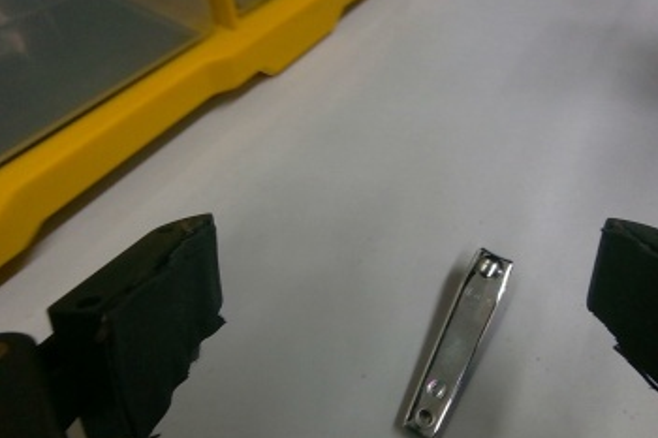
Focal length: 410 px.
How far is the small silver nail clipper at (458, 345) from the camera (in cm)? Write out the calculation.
Physical size ≈ 1.1 cm
Opposite edges: (438, 336), (474, 352)
Size in pixels = sqrt((474 - 438)^2 + (352 - 336)^2) = 39 px
Distance = focal length * physical size / size in pixels = 410 * 1.1 / 39 = 11.6 cm
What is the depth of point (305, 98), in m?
0.179
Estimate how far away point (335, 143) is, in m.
0.164
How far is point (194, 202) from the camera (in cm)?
14.3
